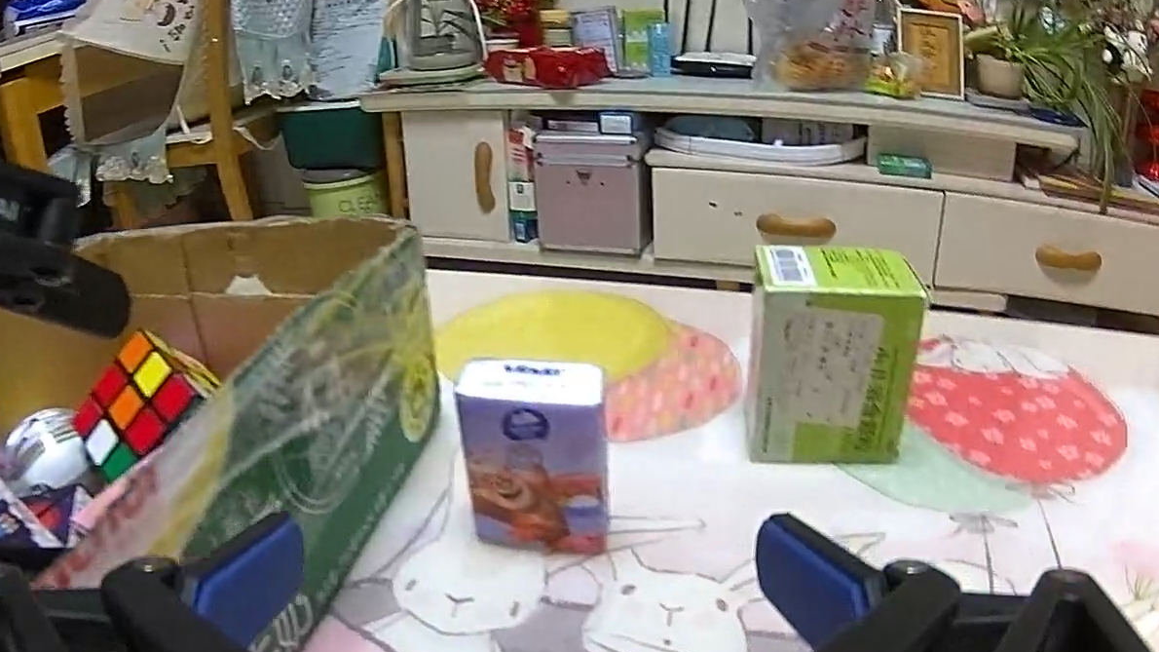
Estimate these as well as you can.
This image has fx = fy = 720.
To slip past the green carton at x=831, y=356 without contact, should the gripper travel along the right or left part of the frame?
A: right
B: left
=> B
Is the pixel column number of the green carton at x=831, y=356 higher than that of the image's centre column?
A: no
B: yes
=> B
